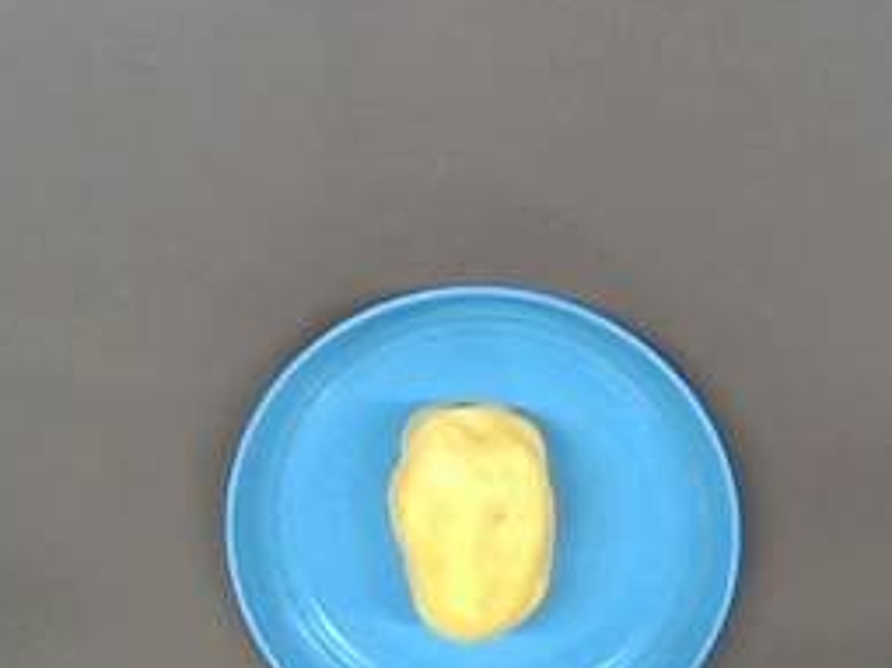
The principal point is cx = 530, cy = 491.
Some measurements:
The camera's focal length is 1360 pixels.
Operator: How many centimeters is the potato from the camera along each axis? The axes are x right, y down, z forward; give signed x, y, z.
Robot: (-2.1, -0.1, 48.8)
